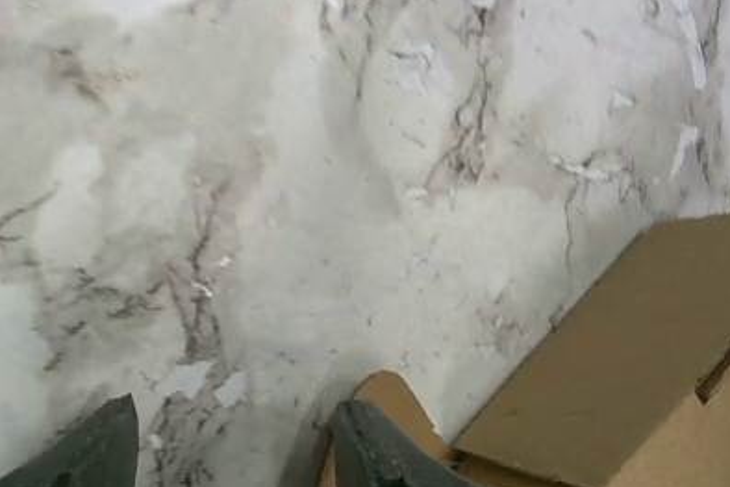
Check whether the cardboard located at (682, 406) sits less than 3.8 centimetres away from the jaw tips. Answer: No.
